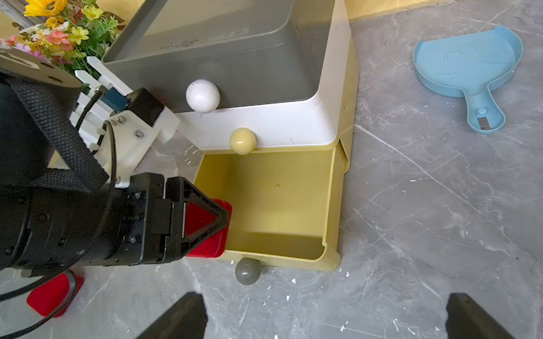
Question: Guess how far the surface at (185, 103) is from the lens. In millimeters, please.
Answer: About 308 millimeters

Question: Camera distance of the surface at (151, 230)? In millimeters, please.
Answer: About 229 millimeters

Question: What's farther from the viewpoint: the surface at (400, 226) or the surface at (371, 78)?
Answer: The surface at (371, 78)

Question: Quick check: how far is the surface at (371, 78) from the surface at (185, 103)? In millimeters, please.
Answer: About 287 millimeters

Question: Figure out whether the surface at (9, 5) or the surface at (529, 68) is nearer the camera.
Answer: The surface at (529, 68)

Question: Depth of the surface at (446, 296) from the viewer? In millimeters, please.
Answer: About 251 millimeters

